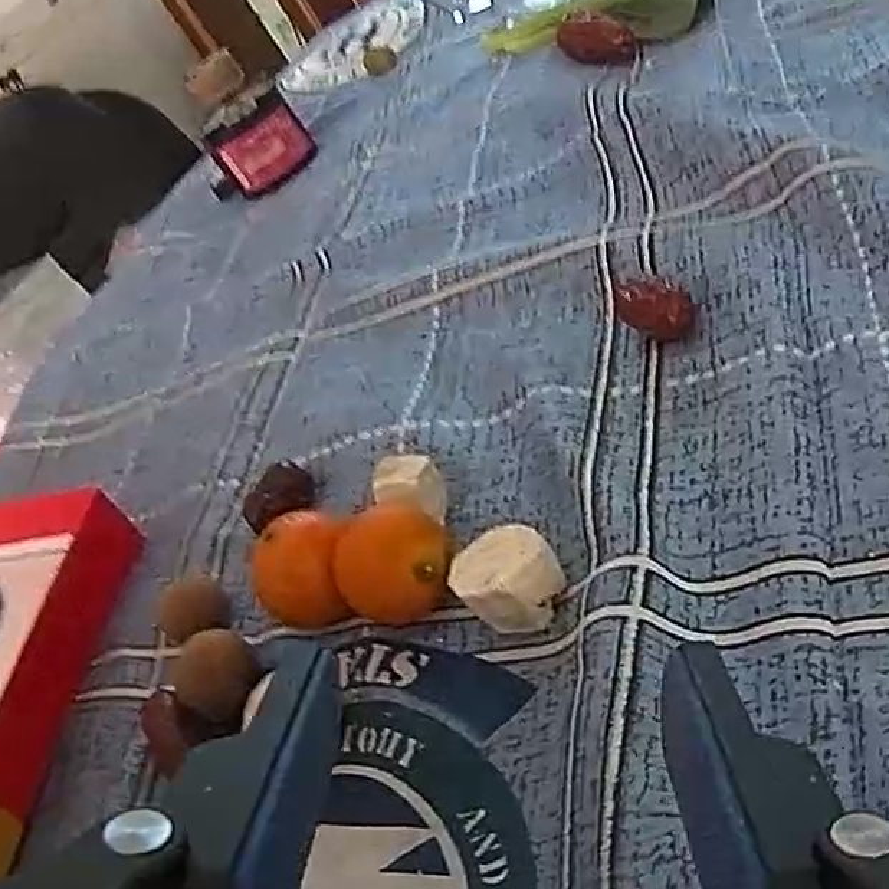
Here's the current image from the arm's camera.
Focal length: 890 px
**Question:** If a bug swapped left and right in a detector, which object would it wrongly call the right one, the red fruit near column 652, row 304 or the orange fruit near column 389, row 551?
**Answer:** the orange fruit

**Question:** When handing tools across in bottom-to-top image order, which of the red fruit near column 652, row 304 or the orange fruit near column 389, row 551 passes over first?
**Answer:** the orange fruit

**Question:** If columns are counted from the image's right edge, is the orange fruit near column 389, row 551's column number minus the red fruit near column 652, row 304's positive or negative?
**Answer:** positive

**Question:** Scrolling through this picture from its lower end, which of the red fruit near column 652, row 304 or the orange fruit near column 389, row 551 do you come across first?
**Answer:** the orange fruit

